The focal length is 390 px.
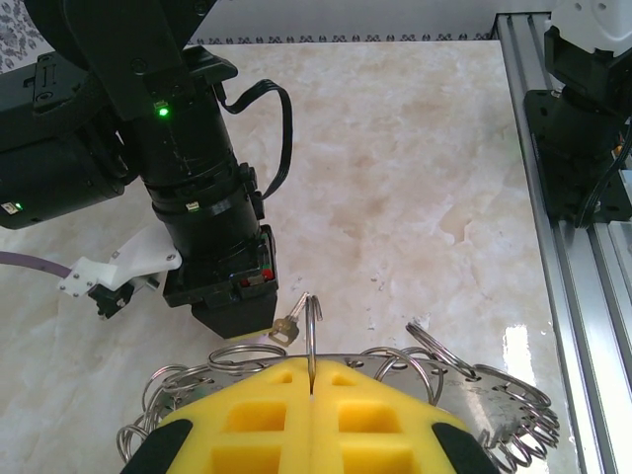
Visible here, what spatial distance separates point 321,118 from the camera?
1.633 feet

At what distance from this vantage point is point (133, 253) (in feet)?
0.851

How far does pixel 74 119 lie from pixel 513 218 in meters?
0.363

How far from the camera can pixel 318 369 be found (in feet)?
0.277

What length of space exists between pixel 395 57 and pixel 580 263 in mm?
381

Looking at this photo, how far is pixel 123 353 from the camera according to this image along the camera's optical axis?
13.26 inches

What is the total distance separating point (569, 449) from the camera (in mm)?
257

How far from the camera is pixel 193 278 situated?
9.25 inches

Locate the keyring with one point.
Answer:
[313,318]

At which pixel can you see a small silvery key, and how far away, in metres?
(286, 331), 0.329 metres

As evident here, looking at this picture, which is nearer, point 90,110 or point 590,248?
point 90,110

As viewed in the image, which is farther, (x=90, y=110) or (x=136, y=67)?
(x=90, y=110)

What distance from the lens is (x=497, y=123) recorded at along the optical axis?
45.4 centimetres

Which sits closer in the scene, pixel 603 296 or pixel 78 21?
pixel 78 21

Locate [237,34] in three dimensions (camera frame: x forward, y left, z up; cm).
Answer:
(71.2, 13.3, 38.0)

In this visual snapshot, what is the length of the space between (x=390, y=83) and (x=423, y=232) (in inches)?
10.08

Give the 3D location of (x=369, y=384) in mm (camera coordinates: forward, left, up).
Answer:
(78, -12, -29)

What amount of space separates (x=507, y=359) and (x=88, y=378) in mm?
342

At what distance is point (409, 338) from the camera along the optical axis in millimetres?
315
